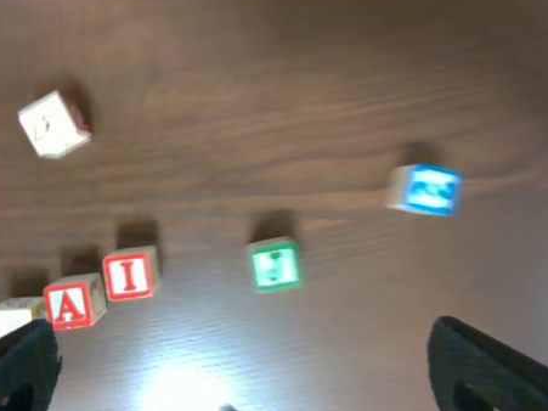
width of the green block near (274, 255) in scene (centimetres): 3.2
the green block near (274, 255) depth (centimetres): 26.6
